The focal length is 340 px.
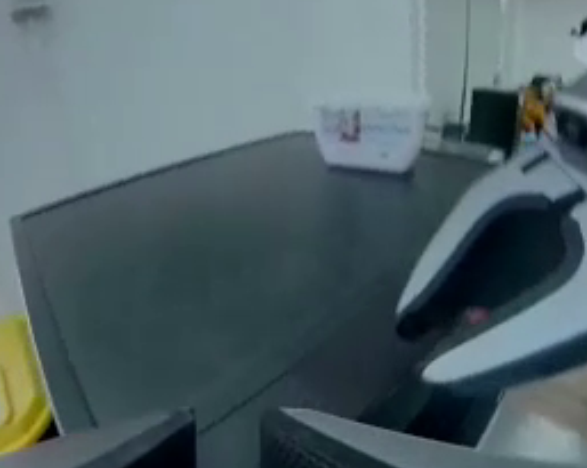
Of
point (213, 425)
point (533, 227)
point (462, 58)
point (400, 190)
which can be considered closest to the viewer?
point (213, 425)

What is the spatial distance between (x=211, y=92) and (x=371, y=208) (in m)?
0.792

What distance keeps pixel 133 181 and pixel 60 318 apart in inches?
13.98

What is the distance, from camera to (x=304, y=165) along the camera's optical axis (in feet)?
1.721

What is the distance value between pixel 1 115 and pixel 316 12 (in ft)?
3.734

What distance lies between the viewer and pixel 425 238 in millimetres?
303

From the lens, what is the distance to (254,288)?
23.6 cm

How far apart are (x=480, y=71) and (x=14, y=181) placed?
4.306 metres

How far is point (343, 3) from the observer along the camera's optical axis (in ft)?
4.335

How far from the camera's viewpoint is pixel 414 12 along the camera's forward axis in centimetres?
179.3

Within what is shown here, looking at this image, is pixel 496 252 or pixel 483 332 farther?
pixel 496 252

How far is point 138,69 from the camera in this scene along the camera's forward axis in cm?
77.9

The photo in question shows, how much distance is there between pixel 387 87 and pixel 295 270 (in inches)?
69.80

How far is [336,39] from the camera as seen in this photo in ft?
4.432

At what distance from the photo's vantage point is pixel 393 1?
1623 millimetres

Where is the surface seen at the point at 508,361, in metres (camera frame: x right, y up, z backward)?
(0.075, -0.042, -0.109)

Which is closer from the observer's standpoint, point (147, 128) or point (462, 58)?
point (147, 128)

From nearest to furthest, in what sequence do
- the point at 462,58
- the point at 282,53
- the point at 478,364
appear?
the point at 478,364, the point at 282,53, the point at 462,58

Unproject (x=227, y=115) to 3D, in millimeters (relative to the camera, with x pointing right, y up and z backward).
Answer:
(-200, 378, -1043)

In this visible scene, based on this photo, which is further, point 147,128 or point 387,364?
point 147,128

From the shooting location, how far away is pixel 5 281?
637 millimetres

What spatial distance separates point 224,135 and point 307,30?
0.548 meters

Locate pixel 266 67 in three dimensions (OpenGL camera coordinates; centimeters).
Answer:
(-7.8, 56.6, -110.9)
